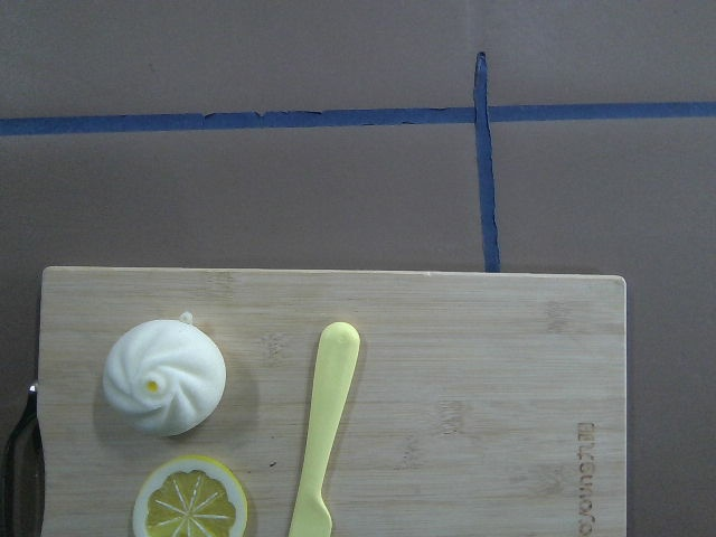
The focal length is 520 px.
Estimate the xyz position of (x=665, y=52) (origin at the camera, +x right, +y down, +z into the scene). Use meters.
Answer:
(0.198, -0.142, 0.334)

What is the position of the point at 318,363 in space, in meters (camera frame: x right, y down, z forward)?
(-0.022, 0.050, 0.286)

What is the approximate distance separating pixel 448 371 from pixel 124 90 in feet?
0.819

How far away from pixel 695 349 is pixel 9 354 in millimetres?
407

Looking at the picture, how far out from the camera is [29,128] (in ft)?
0.979

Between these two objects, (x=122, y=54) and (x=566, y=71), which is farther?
(x=566, y=71)

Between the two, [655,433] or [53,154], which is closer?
[53,154]

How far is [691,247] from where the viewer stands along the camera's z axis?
32.9 cm

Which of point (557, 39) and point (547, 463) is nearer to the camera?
point (547, 463)

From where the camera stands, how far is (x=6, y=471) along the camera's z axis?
0.936 feet

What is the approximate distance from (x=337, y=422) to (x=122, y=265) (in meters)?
0.151

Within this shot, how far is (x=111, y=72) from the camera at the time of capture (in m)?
0.304

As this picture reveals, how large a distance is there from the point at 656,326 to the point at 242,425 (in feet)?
0.843

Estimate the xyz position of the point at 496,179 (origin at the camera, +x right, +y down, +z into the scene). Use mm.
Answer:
(85, -57, 320)

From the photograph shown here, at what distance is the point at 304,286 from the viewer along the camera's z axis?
11.58 inches

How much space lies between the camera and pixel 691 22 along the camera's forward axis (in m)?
0.337

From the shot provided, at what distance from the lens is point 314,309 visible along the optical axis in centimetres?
29.4

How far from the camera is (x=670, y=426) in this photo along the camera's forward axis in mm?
320

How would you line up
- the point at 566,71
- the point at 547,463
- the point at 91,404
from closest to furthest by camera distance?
1. the point at 91,404
2. the point at 547,463
3. the point at 566,71

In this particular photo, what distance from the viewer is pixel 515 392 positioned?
30.2 centimetres

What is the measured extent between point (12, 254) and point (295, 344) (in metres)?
0.168

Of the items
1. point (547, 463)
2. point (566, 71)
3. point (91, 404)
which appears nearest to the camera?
point (91, 404)

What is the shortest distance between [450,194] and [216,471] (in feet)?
0.680
